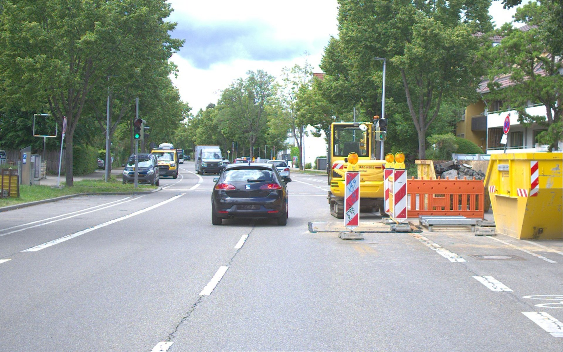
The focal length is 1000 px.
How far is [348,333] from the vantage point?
8909 mm

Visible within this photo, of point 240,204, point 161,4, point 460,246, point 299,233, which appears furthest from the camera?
point 161,4

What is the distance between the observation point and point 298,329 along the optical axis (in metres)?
9.22

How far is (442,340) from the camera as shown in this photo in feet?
28.2

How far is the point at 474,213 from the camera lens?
77.4 feet

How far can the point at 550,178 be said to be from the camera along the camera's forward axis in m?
18.2

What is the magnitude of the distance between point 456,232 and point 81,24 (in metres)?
22.6

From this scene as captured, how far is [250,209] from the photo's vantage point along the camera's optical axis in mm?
22125

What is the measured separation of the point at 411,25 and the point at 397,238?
97.9 feet

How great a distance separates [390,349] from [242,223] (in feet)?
52.9

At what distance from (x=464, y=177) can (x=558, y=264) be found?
46.3 feet

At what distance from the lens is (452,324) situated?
9494 mm

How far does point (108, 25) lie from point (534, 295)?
30363 millimetres

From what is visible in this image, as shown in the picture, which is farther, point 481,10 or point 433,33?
point 481,10

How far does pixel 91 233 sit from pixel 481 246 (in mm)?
7928

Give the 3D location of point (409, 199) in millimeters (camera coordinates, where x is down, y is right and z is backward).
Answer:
(568, 2751, -21224)

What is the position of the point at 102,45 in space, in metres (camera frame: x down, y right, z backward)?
(-4.94, -6.92, -39.25)

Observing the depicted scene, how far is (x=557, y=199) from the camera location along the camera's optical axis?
1854 cm

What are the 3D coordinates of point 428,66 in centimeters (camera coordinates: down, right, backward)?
(-494, 697, -4709)

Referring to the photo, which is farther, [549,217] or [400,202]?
[400,202]

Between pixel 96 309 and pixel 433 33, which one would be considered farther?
pixel 433 33

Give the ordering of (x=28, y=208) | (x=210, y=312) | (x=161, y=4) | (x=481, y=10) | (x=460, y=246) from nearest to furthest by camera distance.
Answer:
1. (x=210, y=312)
2. (x=460, y=246)
3. (x=28, y=208)
4. (x=161, y=4)
5. (x=481, y=10)

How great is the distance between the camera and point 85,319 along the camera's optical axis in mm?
9667
